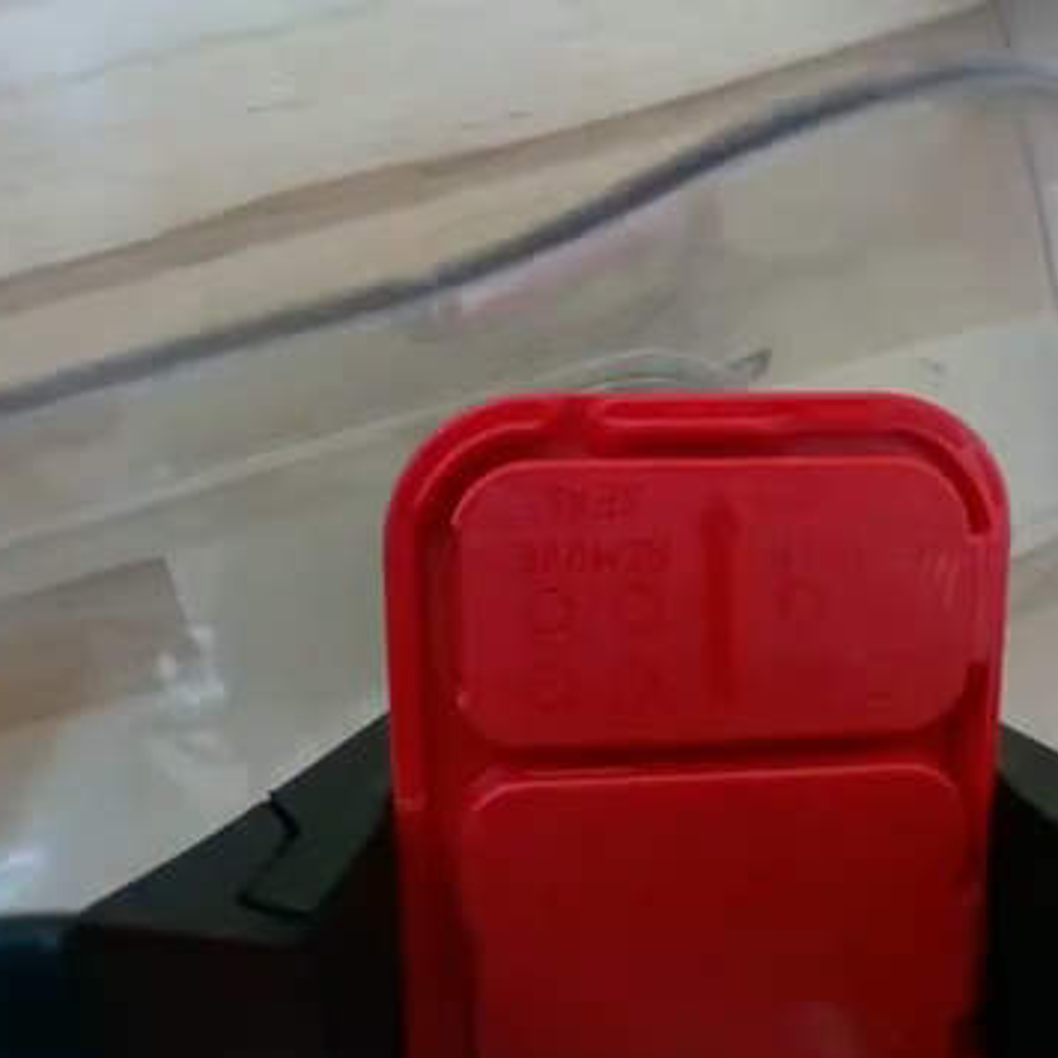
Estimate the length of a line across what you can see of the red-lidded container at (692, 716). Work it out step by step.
Physical size: about 4.6 cm
Edges: (391, 733), (993, 733)
Size in the image = 993 - 391 = 602 px
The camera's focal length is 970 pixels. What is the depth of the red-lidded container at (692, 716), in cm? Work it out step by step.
Distance from the camera = focal length * physical size / size in the image = 970 * 4.6 / 602 = 7.4 cm
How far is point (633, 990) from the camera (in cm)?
7.3
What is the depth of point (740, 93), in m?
0.164
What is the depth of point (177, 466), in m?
0.161
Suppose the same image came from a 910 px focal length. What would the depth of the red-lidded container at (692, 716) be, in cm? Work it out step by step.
Distance from the camera = focal length * physical size / size in the image = 910 * 4.6 / 602 = 7.0 cm
